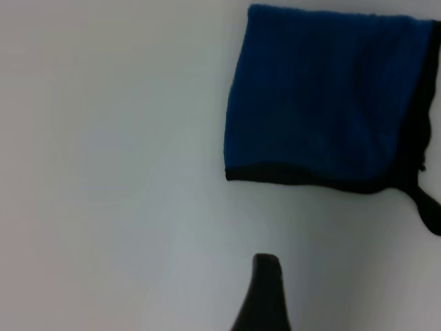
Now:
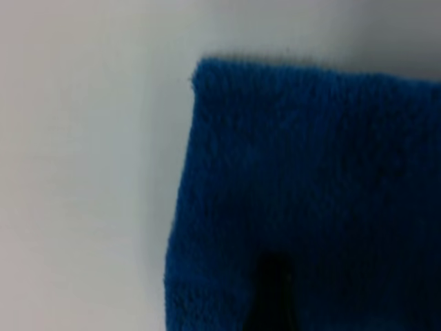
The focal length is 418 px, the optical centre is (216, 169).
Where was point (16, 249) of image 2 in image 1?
[145, 111]
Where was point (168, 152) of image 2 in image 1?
[227, 64]
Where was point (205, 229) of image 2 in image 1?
[243, 96]
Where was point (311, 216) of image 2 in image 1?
[293, 89]
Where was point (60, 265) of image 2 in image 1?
[166, 120]
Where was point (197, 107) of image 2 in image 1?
[243, 40]
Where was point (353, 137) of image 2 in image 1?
[312, 53]
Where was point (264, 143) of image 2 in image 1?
[273, 55]
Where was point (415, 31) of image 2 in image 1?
[341, 12]
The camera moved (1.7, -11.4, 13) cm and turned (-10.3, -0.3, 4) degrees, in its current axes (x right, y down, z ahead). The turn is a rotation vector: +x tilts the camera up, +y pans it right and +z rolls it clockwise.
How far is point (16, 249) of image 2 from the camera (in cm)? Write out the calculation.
Same point in image 1: (145, 111)
Lens distortion: small
With the camera's turn undone = (145, 111) rotated by (10.3, 0.3, -4) degrees = (138, 37)
Shift in y = 37 - 249 = -212 px
Pixels from centre = 37 - 169 = -132 px
Depth = (focal length · move down - pixels from centre · move ahead) / shift = (418 · (-11.4) - (-132) · 13) / (-212) = (-4765.2 - (-1716)) / (-212) = -3049.2 / (-212) = 14.4 cm
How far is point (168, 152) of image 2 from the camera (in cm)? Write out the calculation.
Same point in image 1: (227, 64)
Lens distortion: small
With the camera's turn undone = (227, 64) rotated by (10.3, 0.3, -4) degrees = (219, -21)
Shift in y = -21 - 152 = -173 px
Pixels from centre = -21 - 169 = -190 px
Depth = (focal length · move down - pixels from centre · move ahead) / shift = (418 · (-11.4) - (-190) · 13) / (-173) = (-4765.2 - (-2470)) / (-173) = -2295.2 / (-173) = 13.3 cm
